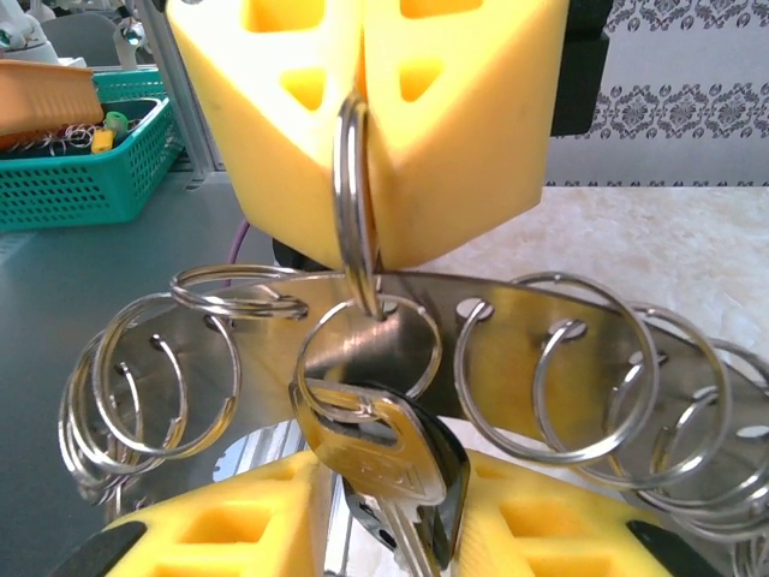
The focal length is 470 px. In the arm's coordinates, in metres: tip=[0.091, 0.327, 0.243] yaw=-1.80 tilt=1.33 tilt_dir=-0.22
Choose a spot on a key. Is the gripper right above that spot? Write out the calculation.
Key: at (397, 462)
Spot straight below the gripper: (387, 472)
Error right in the picture ≈ 0.002 m
Error up in the picture ≈ -0.011 m (measured in the arm's xy plane; from this camera angle, the point appears above the landing spot)
Picture right, in the arm's axes = (cos(yaw), sin(yaw)) = (cos(-1.80), sin(-1.80)) = (-0.227, -0.974)
Picture up, in the arm's axes = (-sin(yaw), cos(yaw)) = (0.974, -0.227)
Move = error right * picture right + error up * picture up = 0.002 * (-0.227, -0.974) + (-0.011) * (0.974, -0.227) = (-0.011, 0.001) m
Goal = tip + move = (0.091, 0.327) + (-0.011, 0.001) = (0.080, 0.328) m
Length of the move = sqrt((-0.011)^2 + 0.001^2) = 0.011 m
Lined up (within 0.02 m)? 0.011 < 0.02, so yes
